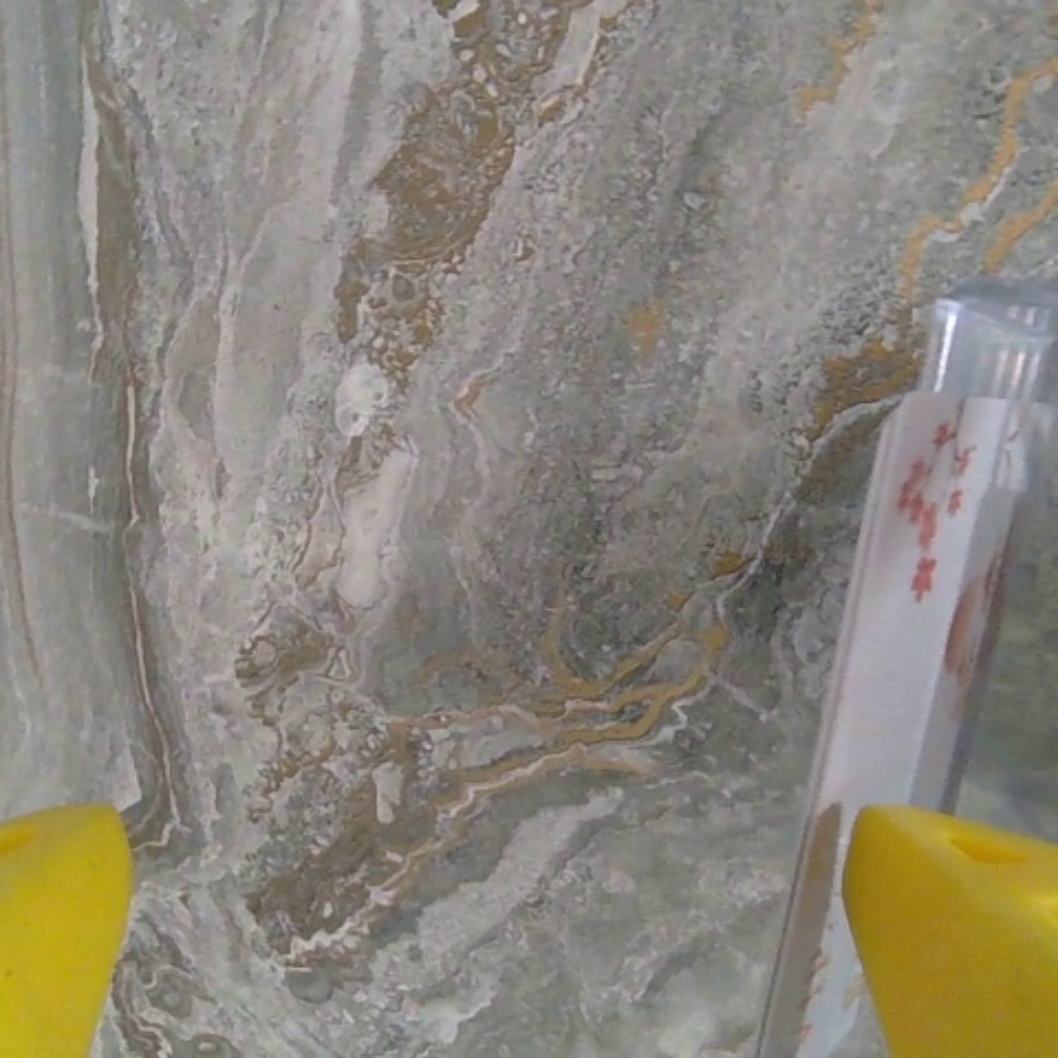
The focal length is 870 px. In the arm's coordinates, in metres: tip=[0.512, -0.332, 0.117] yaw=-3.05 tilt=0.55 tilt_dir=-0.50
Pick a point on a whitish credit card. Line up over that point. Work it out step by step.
Whitish credit card: at (909, 596)
Spot straight below the gripper: (690, 645)
Error right in the picture ≈ 0.039 m
Error up in the picture ≈ 0.028 m
Picture right, in the arm's axes = (cos(yaw), sin(yaw)) = (cos(-3.05), sin(-3.05)) = (-0.996, -0.091)
Picture up, in the arm's axes = (-sin(yaw), cos(yaw)) = (0.091, -0.996)
Move = error right · picture right + error up · picture up = 0.039 · (-0.996, -0.091) + 0.028 · (0.091, -0.996) = (-0.036, -0.031) m
New position = tip + move = (0.512, -0.332) + (-0.036, -0.031) = (0.476, -0.363) m
Length of the move = √((-0.036)² + (-0.031)²) = 0.048 m
Already lined up (within 0.02 m)? 0.048 ≥ 0.02, so no
